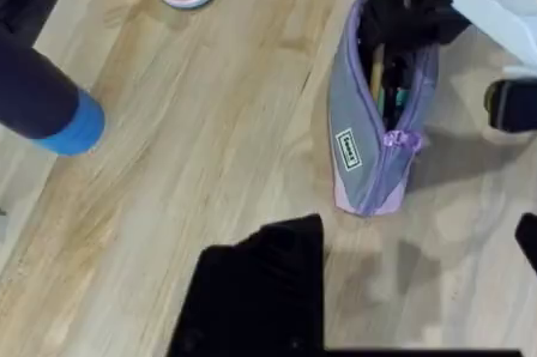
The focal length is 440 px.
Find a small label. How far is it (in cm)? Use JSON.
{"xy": [350, 153], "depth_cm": 43.4}
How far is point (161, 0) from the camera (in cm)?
52.9
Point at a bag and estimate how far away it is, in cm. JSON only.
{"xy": [374, 151], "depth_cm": 40.8}
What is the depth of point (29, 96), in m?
0.38
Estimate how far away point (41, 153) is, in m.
0.49
